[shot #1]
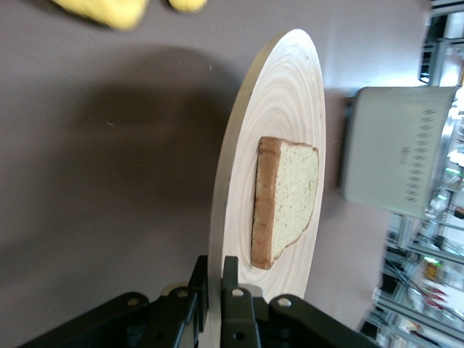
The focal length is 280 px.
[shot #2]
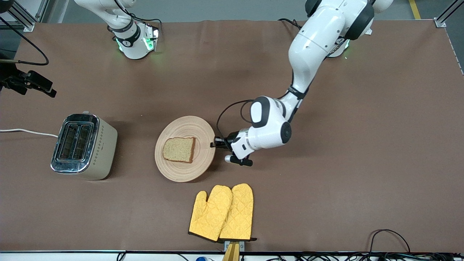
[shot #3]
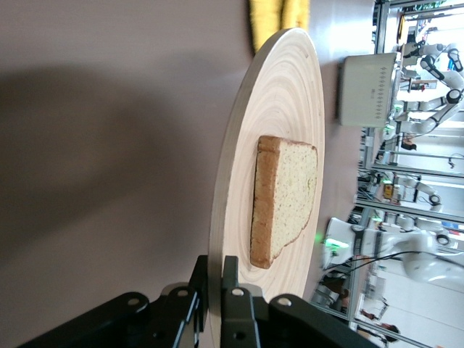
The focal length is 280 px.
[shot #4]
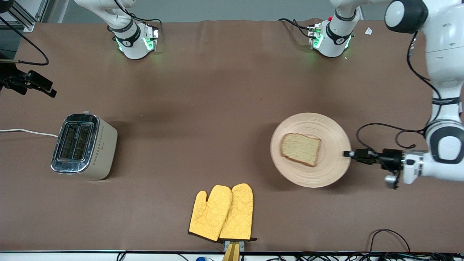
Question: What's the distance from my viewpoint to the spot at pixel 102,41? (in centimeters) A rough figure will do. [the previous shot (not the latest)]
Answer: 25

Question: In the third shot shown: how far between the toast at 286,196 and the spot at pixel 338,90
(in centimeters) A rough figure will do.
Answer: 85

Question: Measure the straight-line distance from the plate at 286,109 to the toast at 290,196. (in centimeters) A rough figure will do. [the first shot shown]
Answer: 8

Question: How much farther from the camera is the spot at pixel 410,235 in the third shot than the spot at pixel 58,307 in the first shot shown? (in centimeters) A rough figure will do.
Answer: 78

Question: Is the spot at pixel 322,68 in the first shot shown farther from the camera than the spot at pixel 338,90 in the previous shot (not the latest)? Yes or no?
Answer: No

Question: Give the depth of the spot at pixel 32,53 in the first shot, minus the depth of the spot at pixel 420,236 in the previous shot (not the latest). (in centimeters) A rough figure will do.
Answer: -81

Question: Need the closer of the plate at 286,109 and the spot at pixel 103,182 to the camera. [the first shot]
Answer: spot at pixel 103,182

